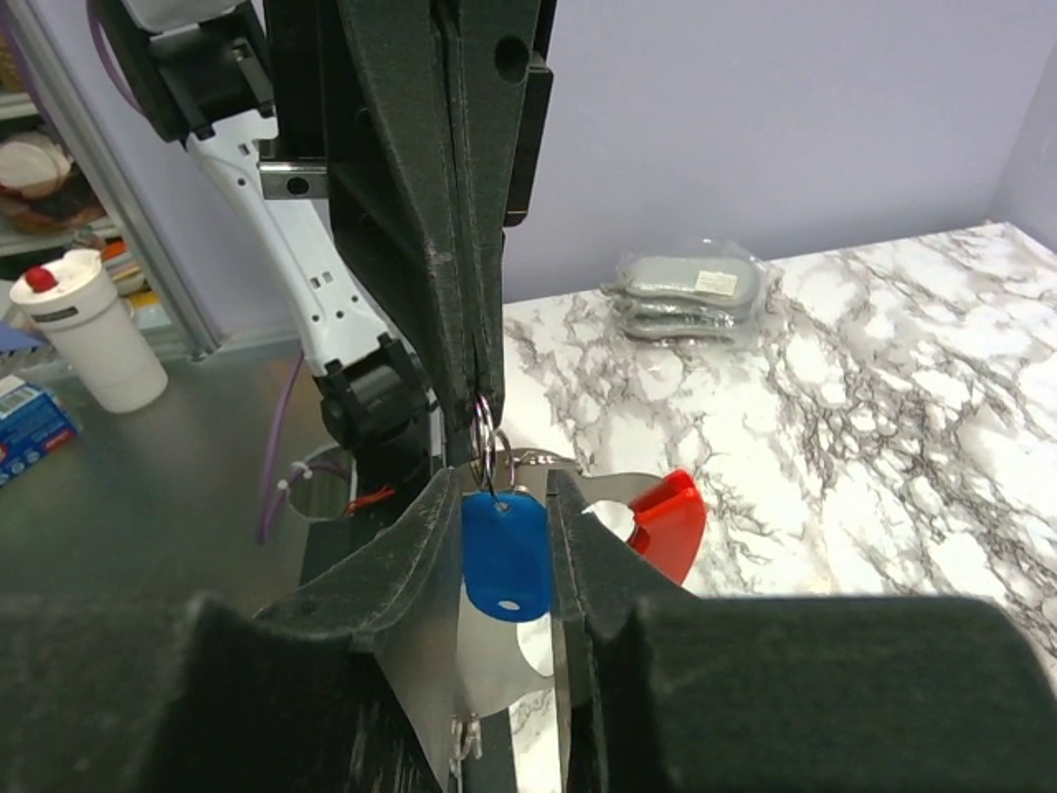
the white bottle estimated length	17.2 centimeters
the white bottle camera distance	63.3 centimeters
